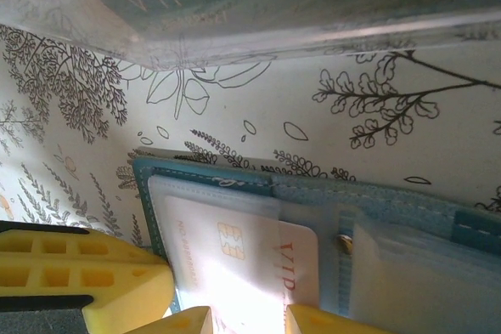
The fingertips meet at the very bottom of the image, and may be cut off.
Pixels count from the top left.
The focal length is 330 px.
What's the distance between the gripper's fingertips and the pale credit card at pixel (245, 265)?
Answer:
15 mm
